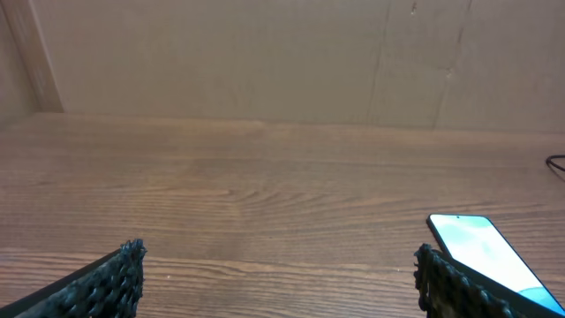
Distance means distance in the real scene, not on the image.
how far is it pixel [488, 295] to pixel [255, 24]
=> 559 mm
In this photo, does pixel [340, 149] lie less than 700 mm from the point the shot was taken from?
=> yes
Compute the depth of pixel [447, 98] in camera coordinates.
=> 593 mm
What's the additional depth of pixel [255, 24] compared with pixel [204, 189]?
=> 132 mm
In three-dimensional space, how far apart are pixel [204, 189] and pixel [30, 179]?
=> 257 mm
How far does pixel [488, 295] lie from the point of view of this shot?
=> 64 mm
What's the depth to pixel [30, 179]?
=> 412 mm
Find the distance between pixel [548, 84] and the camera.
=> 573 mm
